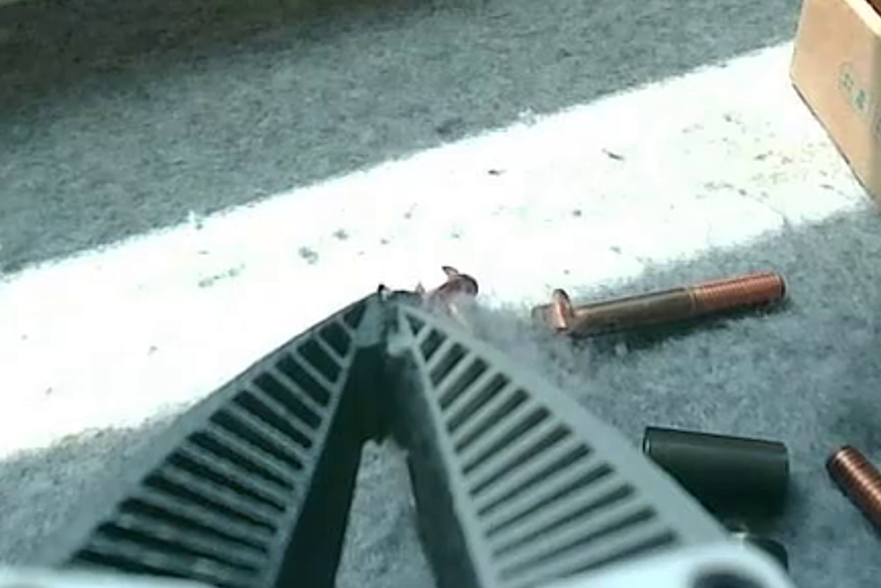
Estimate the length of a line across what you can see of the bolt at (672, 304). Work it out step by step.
True size: about 7.6 cm
Endpoints: (534, 317), (787, 294)
Size in the image = sqrt((787 - 534)^2 + (317 - 294)^2) = 254 px
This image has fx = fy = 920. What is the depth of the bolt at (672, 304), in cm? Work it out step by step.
Depth = focal length * true size / size in the image = 920 * 7.6 / 254 = 27.5 cm
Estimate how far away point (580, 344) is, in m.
0.267
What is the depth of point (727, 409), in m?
0.249
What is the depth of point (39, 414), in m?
0.268
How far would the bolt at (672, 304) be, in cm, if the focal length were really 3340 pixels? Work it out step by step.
Depth = focal length * true size / size in the image = 3340 * 7.6 / 254 = 99.9 cm
